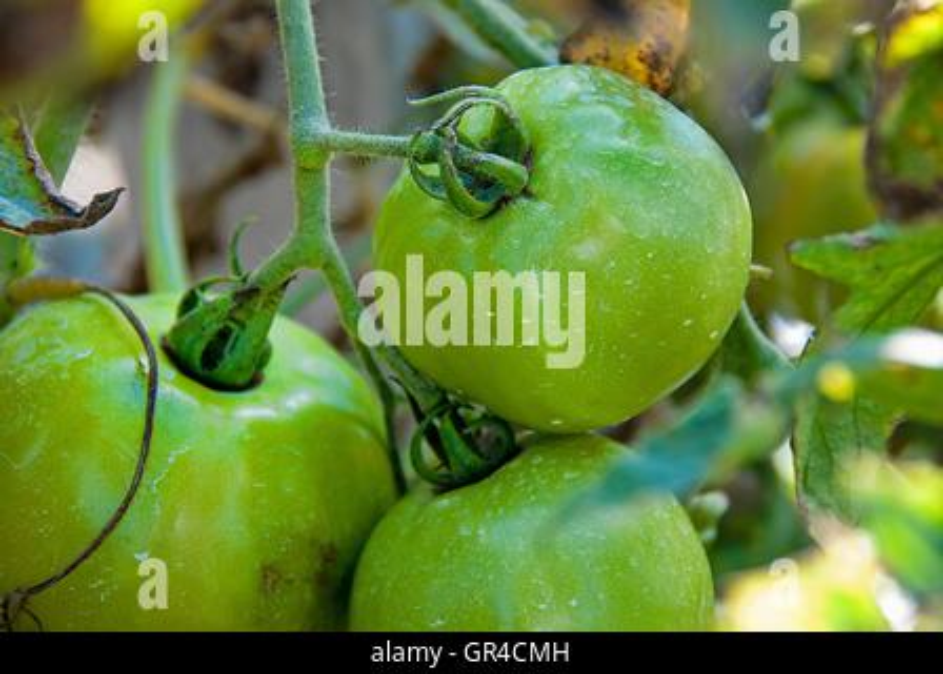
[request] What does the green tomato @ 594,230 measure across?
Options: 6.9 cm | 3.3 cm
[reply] 6.9 cm
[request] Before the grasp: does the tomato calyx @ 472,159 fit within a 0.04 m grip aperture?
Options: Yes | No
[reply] Yes
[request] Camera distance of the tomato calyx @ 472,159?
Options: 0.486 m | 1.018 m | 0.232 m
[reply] 0.486 m
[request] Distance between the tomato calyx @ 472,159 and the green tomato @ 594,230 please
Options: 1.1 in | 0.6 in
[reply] 1.1 in
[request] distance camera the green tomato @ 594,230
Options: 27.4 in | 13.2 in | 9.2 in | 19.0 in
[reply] 19.0 in
